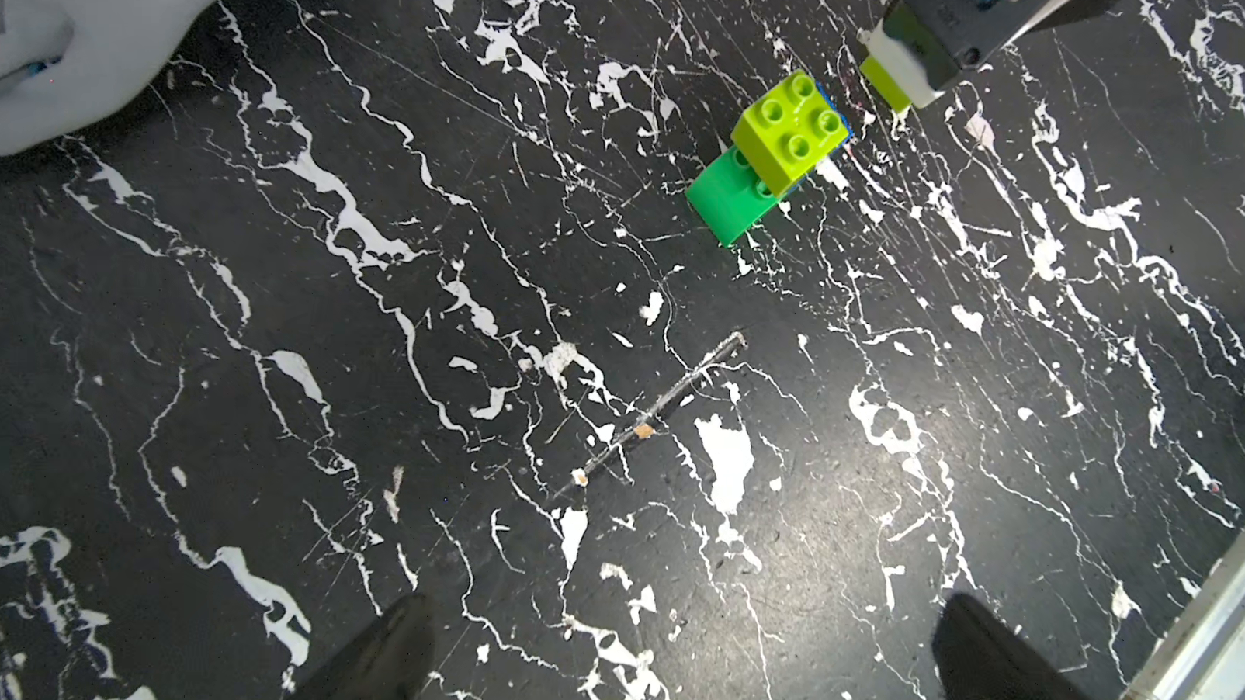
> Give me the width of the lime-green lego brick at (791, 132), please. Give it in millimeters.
36 mm.
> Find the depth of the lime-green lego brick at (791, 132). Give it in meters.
0.199 m.
